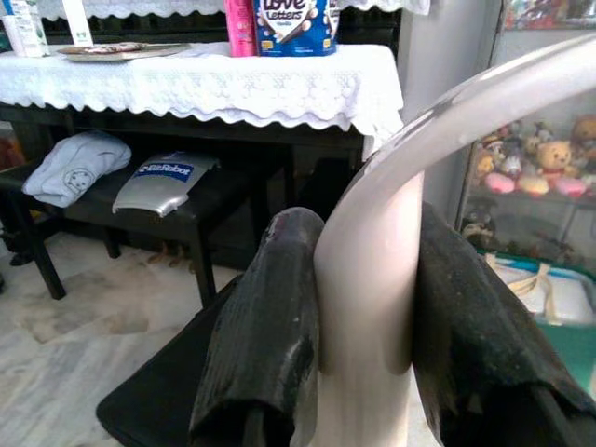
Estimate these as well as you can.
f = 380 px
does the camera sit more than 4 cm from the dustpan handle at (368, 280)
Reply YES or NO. YES.
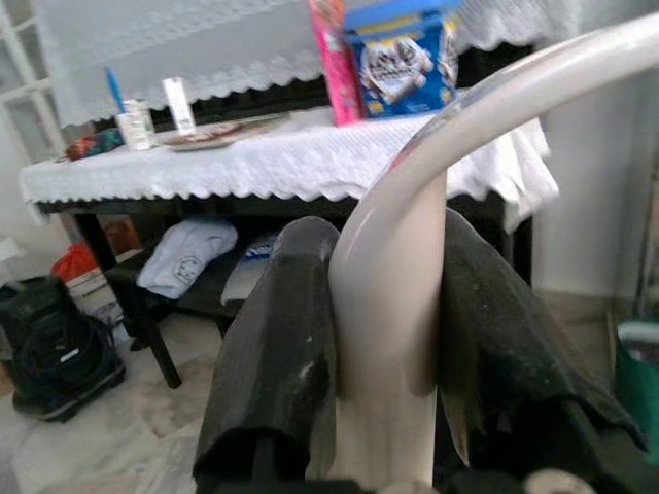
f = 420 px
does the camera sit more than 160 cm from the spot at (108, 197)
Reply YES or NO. NO.
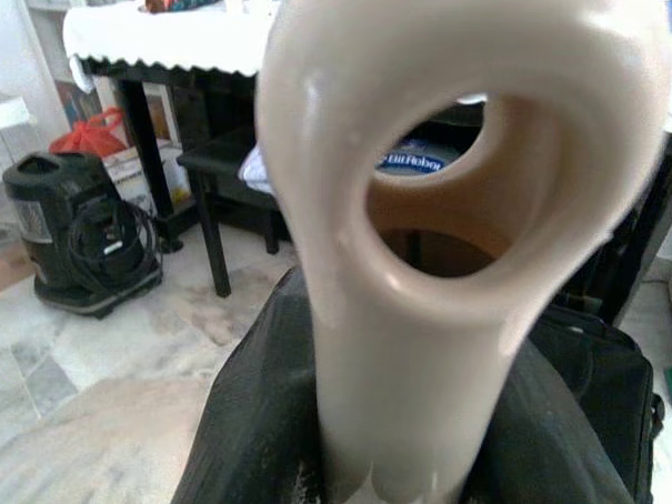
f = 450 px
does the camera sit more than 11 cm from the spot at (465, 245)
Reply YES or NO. NO.
